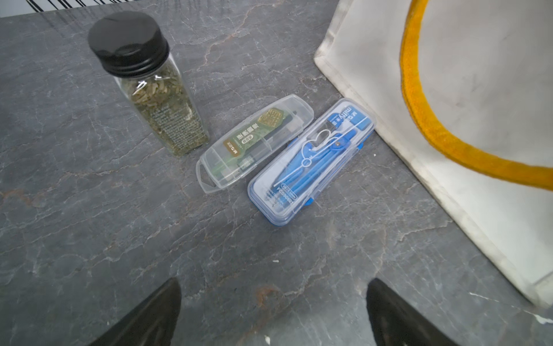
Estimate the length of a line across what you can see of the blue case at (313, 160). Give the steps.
Real span ≈ 5.3 cm
Opposite edges: (294, 140), (331, 179)
Span in the image = √((331 - 294)² + (179 - 140)²) = 54 px
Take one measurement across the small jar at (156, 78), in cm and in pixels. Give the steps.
Real span ≈ 3.9 cm
Opposite edges: (127, 98), (176, 66)
Span in the image = √((176 - 127)² + (98 - 66)²) = 59 px
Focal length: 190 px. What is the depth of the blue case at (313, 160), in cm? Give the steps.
Distance from the camera = focal length · real span / span in the image = 190 · 5.3 / 54 = 18.6 cm
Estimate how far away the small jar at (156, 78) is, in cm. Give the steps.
Distance from the camera = focal length · real span / span in the image = 190 · 3.9 / 59 = 12.6 cm
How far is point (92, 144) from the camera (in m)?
0.207
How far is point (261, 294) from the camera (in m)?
0.160
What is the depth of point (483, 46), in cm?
15.6
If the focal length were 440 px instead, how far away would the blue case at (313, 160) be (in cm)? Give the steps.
Distance from the camera = focal length · real span / span in the image = 440 · 5.3 / 54 = 43.2 cm
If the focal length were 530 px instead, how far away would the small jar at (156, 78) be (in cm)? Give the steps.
Distance from the camera = focal length · real span / span in the image = 530 · 3.9 / 59 = 35.0 cm
